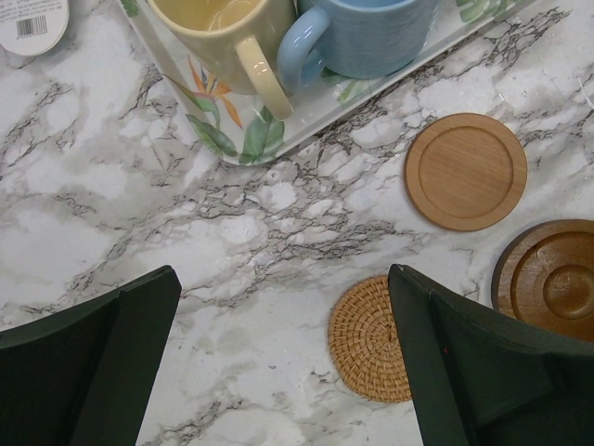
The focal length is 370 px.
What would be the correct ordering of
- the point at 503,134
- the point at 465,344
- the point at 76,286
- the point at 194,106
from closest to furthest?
the point at 465,344 → the point at 503,134 → the point at 194,106 → the point at 76,286

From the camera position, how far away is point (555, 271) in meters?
0.27

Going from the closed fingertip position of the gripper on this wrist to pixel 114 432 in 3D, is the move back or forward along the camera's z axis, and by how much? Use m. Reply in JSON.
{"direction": "back", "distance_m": 0.051}

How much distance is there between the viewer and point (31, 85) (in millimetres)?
318

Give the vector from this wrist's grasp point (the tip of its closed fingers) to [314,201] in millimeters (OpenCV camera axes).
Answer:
(18, -40, 143)

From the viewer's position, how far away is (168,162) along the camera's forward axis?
12.01 inches

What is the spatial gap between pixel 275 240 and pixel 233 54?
139 millimetres

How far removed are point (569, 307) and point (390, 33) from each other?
0.764 feet

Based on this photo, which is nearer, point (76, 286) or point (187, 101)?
point (187, 101)

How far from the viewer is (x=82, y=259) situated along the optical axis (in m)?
0.31

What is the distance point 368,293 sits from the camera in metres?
0.28

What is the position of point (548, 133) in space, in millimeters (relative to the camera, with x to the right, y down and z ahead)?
(189, -72, 273)

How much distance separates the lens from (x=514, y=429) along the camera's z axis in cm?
6.9

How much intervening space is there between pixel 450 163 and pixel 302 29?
146 mm

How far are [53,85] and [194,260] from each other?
0.20 metres

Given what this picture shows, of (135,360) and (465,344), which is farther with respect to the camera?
(135,360)

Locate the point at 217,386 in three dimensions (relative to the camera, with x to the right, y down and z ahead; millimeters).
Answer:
(-69, 132, 301)

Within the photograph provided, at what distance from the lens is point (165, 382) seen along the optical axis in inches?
12.04

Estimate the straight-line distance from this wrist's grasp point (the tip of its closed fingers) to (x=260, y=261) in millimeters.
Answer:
150

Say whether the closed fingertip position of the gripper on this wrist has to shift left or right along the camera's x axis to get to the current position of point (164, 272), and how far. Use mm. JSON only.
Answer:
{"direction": "left", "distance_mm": 43}

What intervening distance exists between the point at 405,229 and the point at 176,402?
238 millimetres

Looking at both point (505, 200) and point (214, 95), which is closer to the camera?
point (505, 200)

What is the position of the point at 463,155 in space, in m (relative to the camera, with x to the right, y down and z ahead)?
(0.124, -0.055, 0.274)

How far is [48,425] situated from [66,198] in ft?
0.96

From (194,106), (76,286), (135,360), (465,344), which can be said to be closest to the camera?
(465,344)

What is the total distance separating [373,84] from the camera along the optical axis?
28.1 centimetres

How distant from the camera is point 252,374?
0.30 m
